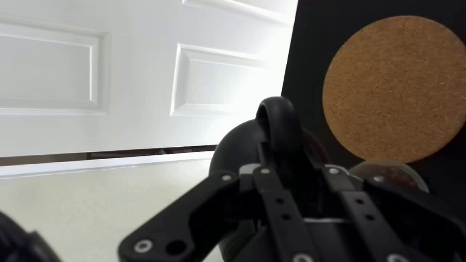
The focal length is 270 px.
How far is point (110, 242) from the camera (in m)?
0.472
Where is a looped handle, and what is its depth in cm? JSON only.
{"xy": [275, 111], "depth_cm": 16.8}
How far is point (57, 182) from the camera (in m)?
0.631
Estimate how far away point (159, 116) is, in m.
0.848
